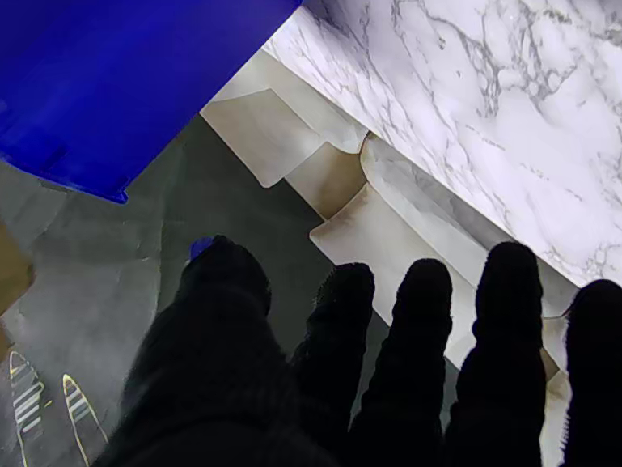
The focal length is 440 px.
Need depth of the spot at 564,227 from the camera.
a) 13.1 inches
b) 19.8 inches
a)
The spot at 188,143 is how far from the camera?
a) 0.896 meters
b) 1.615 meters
a)
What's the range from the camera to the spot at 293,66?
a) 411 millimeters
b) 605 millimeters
b)
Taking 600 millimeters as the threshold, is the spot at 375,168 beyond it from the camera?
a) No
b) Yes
b)
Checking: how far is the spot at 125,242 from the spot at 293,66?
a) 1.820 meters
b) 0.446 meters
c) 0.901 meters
b)
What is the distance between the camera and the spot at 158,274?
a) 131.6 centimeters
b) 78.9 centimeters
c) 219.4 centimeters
b)
